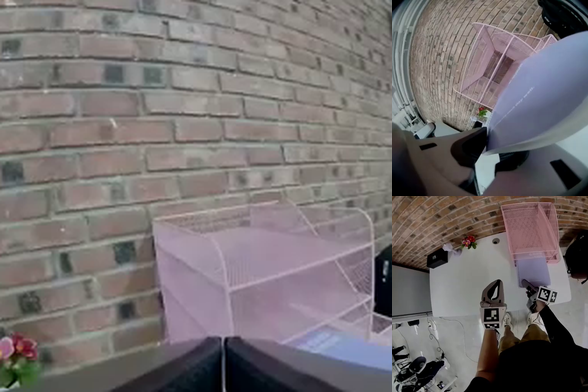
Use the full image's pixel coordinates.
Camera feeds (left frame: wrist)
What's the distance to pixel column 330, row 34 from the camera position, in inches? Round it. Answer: roughly 31in
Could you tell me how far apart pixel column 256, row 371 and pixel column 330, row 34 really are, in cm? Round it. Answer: roughly 104cm
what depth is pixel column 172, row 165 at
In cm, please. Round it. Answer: roughly 55cm
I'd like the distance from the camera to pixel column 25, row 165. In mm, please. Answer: roughly 435mm
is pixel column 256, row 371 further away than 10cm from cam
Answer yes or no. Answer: no
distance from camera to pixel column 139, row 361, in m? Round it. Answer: roughly 0.08m
